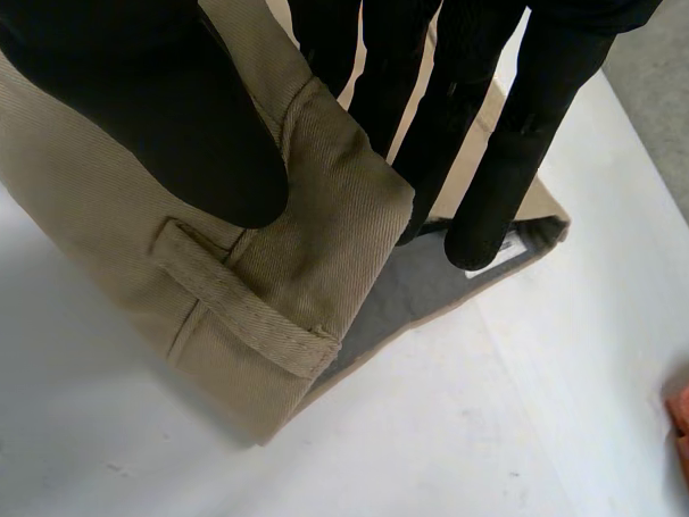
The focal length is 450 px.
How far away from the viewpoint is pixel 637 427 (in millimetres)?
330

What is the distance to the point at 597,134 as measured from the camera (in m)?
0.52

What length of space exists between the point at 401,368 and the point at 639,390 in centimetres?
25.0

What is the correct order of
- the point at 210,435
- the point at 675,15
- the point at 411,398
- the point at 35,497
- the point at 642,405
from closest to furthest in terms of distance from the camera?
the point at 35,497
the point at 210,435
the point at 411,398
the point at 642,405
the point at 675,15

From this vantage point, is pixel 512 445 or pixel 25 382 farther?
pixel 512 445

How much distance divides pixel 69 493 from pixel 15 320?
54mm

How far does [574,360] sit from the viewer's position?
0.31 meters

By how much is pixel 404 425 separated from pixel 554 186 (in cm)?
27.9

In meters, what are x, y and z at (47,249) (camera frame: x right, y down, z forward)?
(-0.100, -0.003, 0.147)

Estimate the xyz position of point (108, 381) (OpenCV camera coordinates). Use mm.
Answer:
(-77, 40, 144)

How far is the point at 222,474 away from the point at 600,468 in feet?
0.82

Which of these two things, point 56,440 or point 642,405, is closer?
point 56,440

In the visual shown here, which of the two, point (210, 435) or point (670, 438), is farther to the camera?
point (670, 438)

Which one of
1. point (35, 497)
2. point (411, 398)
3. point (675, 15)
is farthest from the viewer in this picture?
point (675, 15)

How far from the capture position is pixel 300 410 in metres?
0.18

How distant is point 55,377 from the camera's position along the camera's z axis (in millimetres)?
136

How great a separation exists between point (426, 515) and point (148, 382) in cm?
13.2

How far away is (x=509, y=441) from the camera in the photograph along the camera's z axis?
0.24 meters

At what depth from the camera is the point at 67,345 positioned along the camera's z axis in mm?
141

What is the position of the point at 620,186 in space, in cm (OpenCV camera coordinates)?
(30.9, -8.1, 50.5)

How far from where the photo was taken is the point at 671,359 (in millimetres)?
411

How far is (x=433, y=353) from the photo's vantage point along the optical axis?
23.4 cm
